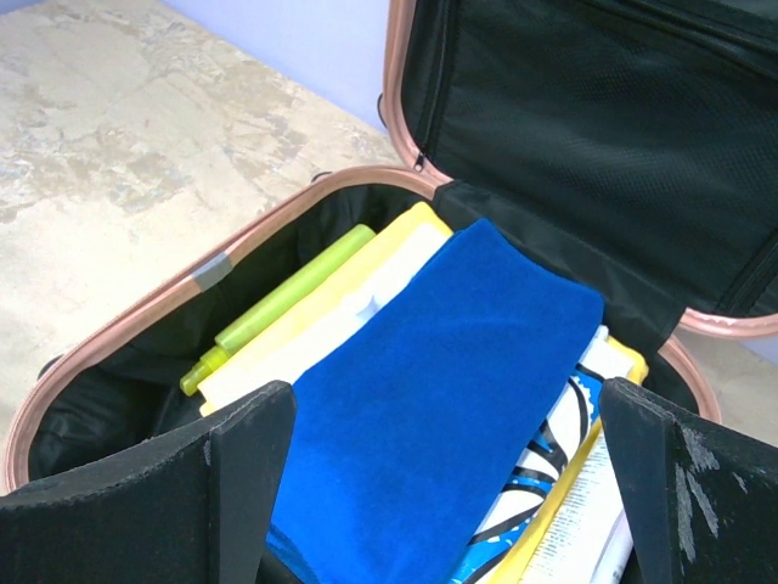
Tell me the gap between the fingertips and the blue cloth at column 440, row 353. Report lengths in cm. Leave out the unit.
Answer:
26
